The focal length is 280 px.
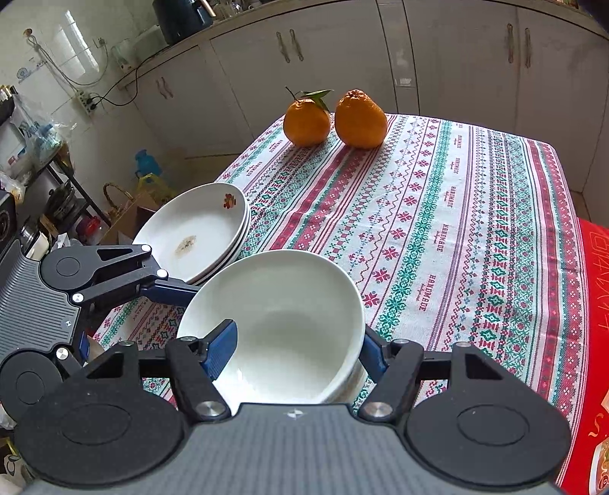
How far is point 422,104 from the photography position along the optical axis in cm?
85.2

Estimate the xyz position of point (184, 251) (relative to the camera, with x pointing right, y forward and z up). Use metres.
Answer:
(-0.151, 0.365, 0.014)

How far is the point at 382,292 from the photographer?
0.853 feet

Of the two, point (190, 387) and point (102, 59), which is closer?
point (190, 387)

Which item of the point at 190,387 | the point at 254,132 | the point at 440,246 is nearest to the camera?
the point at 190,387

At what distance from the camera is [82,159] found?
1.29m

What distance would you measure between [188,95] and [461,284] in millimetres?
1564

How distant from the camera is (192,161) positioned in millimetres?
1720

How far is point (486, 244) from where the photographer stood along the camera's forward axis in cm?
25.4

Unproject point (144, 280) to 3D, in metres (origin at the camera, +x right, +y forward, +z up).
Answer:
(-0.100, 0.168, -0.012)

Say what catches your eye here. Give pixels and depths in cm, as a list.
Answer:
- cloth [456,228]: 27.7 cm

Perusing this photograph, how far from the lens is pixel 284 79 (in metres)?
1.01

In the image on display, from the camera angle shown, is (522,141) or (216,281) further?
(522,141)

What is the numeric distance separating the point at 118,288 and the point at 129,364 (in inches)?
3.98

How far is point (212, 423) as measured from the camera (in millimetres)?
52

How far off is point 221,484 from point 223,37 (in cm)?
135.7

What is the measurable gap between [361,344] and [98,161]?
1.91 meters

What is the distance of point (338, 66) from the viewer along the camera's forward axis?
87.2cm
